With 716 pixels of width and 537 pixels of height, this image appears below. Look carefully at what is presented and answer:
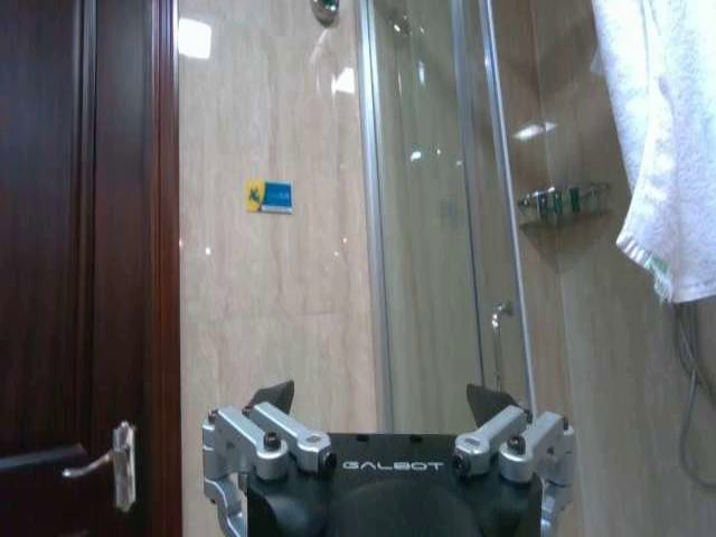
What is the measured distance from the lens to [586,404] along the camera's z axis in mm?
1346

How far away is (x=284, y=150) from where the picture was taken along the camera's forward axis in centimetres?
98.9

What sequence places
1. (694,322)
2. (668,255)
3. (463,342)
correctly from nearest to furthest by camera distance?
(668,255) < (463,342) < (694,322)

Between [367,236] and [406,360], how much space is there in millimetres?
289

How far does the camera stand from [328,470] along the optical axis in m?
0.13

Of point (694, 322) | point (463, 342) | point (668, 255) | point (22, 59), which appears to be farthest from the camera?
point (694, 322)

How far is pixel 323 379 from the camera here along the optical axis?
96.7 cm

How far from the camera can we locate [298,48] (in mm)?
1041

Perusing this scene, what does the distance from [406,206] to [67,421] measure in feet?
2.93

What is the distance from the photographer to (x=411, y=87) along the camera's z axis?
1.01 meters

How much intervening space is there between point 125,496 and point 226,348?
332 millimetres

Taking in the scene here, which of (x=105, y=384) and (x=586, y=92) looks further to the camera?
(x=586, y=92)

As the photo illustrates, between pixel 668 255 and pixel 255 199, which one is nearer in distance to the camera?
pixel 668 255

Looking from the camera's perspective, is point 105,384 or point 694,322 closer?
point 105,384

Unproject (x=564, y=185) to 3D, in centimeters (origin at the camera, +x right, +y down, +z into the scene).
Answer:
(79.2, -25.7, 141.2)

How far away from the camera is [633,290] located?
1.20 meters

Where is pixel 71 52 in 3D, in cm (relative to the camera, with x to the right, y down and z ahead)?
(-68.4, -39.3, 86.5)

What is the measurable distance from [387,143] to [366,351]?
456 millimetres

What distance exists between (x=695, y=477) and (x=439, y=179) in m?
1.02

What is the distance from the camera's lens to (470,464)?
12.9 cm

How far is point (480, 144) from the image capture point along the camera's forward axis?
0.73 m

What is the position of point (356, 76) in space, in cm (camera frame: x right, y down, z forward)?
(-1.3, -44.9, 111.0)

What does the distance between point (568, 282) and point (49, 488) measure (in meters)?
1.63
